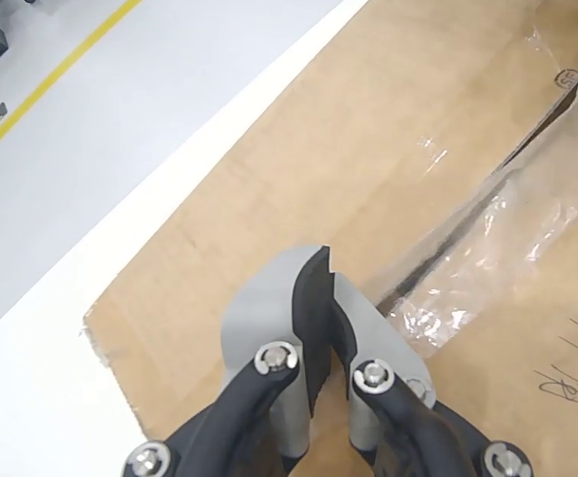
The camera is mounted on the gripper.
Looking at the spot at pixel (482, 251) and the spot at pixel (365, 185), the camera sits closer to the spot at pixel (482, 251).
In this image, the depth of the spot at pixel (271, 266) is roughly 0.12 meters.
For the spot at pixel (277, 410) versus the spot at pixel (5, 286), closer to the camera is the spot at pixel (277, 410).
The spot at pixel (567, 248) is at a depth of 0.12 meters.
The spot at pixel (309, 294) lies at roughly 0.11 meters from the camera.
